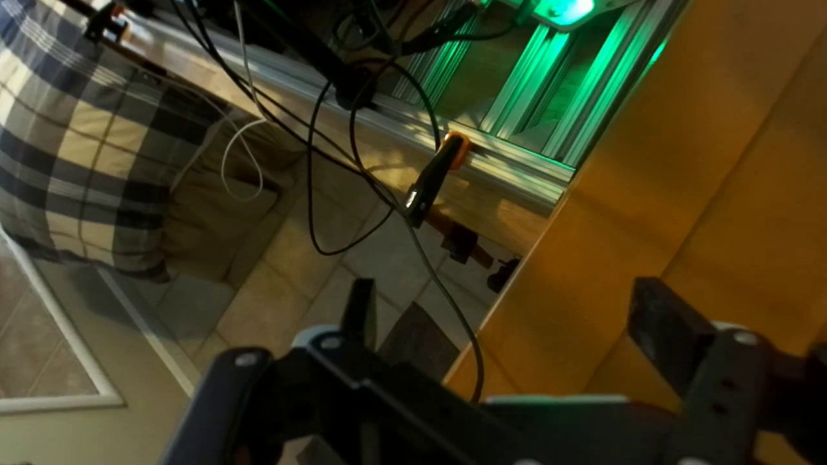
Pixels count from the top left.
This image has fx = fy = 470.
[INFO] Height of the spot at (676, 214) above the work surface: 0 mm.
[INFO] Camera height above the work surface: 334 mm.
